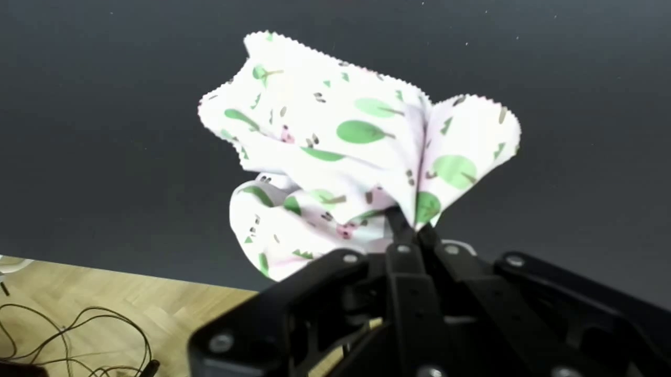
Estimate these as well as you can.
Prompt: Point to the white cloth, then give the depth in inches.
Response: [335, 157], 6.3in

